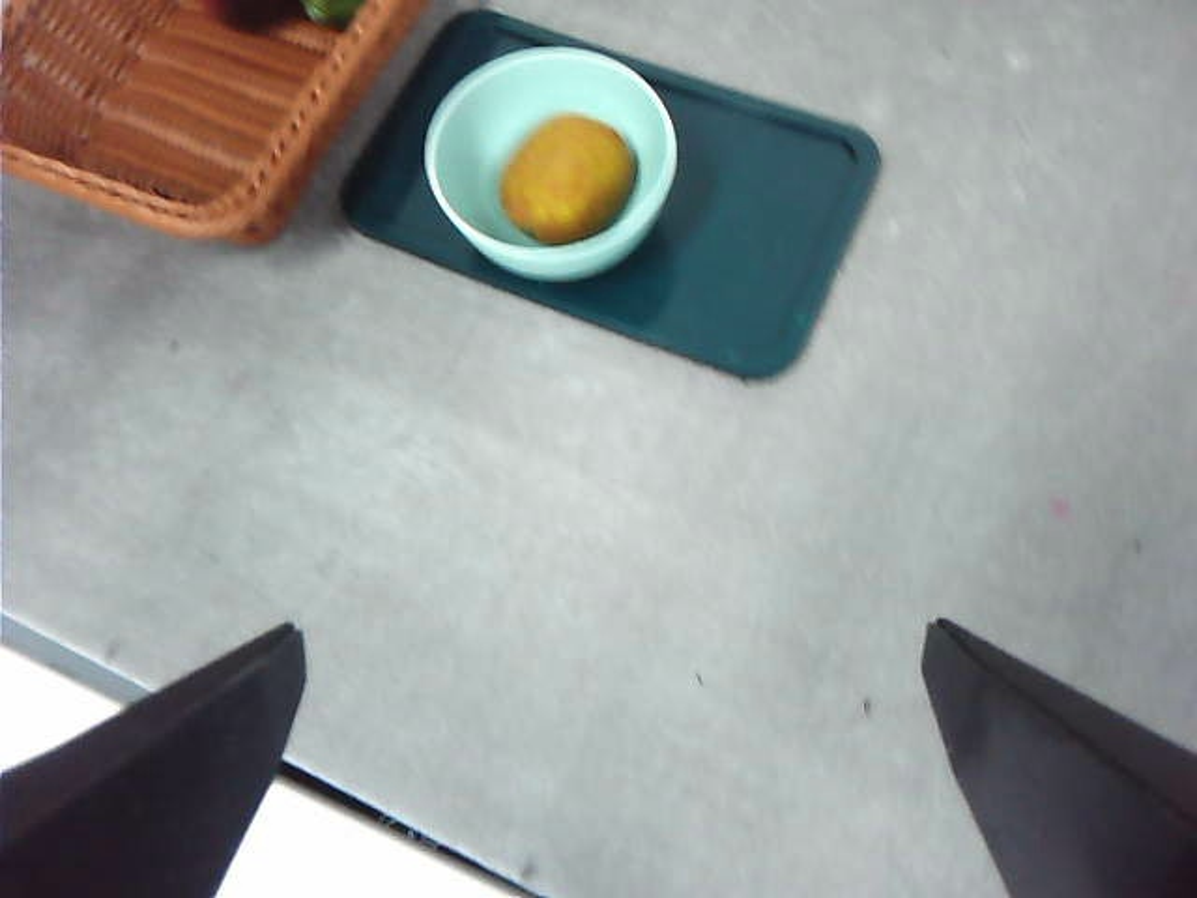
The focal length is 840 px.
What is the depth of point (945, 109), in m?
0.474
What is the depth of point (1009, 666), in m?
0.105
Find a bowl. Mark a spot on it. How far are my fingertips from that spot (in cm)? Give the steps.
Where the fingertips would meet: at (620, 649), depth ~ 12.3 cm
Bowl: at (468, 158), depth ~ 42.9 cm
Ahead = object depth - fingertip depth = 42.9 - 12.3 = 30.6 cm
Right of the fingertips ~ -7.5 cm
Down from the fingertips ~ -17.6 cm
Total distance = sqrt(ahead**2 + right**2 + down**2) = sqrt(30.6**2 + (-7.5)**2 + (-17.6)**2) = 36.1 cm
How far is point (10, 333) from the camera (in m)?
0.452
